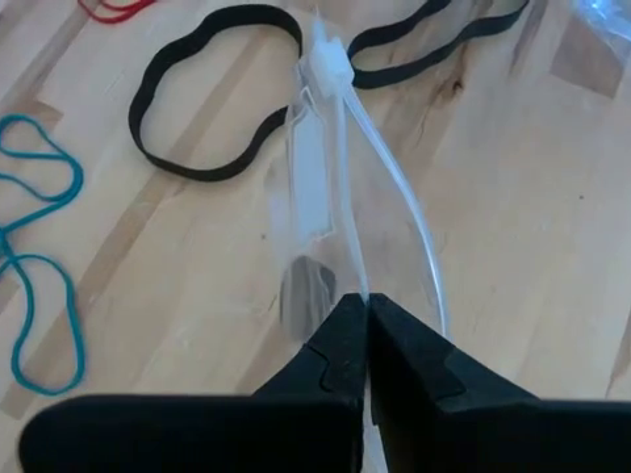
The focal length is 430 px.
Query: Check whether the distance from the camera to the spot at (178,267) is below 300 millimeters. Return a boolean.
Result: True
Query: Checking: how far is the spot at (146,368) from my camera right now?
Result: Approx. 221 millimeters.
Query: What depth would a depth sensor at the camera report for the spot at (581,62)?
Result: Approx. 276 millimeters.
